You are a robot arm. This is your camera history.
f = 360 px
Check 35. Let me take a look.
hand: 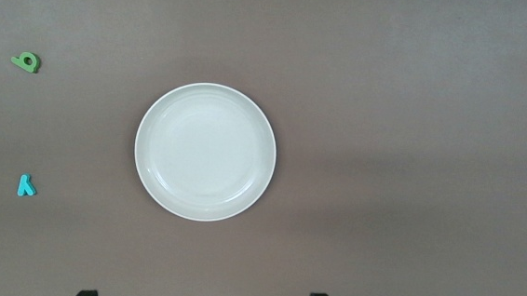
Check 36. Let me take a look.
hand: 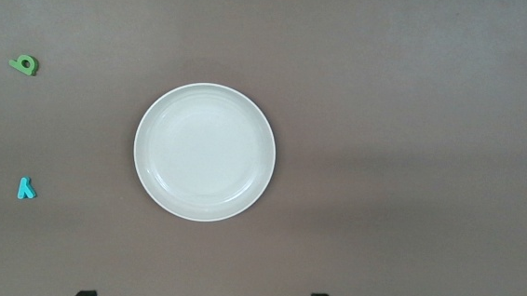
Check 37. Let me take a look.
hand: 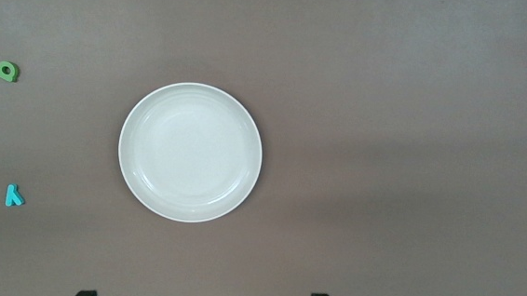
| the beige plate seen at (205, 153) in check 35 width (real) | 8 inches. |
